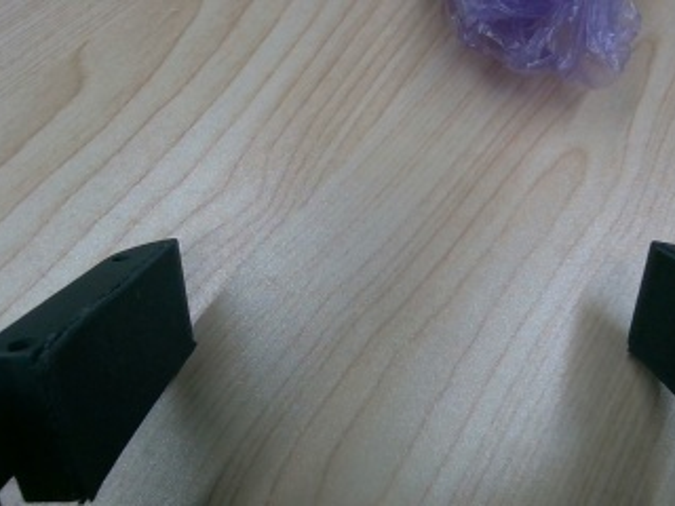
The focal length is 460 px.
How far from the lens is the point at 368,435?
0.295 ft

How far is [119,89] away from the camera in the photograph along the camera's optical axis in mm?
131

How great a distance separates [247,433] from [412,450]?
33mm

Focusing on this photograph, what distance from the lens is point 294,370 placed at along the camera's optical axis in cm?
9.6

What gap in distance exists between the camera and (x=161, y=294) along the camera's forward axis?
0.08 metres

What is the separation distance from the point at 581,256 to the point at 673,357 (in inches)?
1.31

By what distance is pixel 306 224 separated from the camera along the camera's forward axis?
0.11m

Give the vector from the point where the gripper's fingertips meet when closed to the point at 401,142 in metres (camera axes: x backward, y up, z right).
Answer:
(-0.006, 0.036, -0.002)

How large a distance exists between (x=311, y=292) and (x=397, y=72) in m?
0.07

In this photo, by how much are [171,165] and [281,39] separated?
0.166 ft

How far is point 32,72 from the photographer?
13.5cm

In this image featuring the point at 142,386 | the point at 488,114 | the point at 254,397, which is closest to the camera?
the point at 142,386

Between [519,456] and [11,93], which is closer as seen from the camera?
[519,456]

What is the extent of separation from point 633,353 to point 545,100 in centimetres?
7.0

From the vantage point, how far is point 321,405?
0.09 meters

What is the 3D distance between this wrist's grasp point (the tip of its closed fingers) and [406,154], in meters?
0.03

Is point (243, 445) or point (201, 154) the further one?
point (201, 154)

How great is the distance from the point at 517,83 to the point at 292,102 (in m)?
0.06

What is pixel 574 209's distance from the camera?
4.21 inches

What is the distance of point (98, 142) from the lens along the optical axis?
0.12 meters

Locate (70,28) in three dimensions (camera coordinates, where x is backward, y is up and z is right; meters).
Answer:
(-0.142, 0.067, -0.079)

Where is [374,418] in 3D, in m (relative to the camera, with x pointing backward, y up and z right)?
(-0.091, -0.033, 0.008)

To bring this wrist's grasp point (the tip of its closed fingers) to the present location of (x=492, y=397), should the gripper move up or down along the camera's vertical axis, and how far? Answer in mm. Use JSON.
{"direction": "down", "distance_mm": 22}

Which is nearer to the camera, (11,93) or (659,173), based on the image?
(659,173)

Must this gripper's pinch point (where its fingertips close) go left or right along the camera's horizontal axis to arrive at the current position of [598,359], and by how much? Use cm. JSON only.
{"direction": "right", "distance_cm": 3.7}

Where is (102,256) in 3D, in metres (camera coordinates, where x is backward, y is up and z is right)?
(-0.110, -0.001, -0.054)

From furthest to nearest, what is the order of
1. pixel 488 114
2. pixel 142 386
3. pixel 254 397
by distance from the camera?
pixel 488 114
pixel 254 397
pixel 142 386
